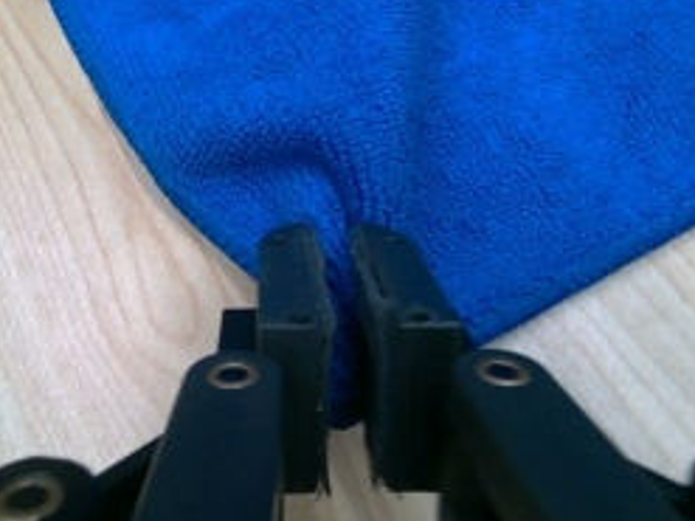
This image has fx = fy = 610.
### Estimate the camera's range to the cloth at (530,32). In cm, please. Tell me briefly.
It's 14 cm away.

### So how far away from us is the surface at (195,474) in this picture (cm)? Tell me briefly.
Close to 5 cm.

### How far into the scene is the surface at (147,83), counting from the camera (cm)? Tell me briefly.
Looks like 12 cm.

